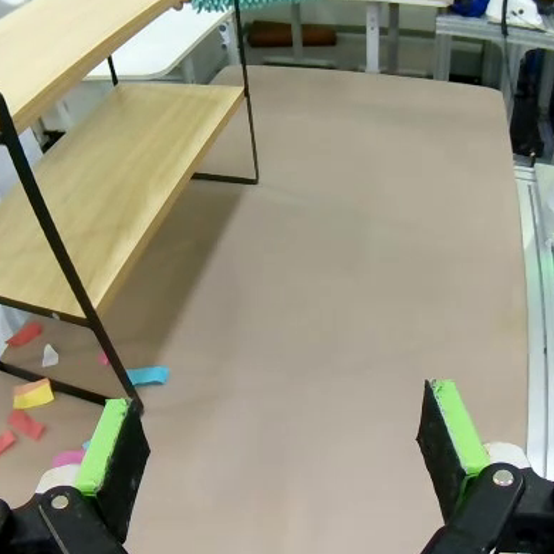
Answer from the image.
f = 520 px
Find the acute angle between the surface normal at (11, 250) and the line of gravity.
1 degree
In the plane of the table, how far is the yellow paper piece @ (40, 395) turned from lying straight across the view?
24 degrees
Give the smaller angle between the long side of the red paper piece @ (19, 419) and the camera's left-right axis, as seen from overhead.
24 degrees
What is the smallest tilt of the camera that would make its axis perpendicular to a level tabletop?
43 degrees
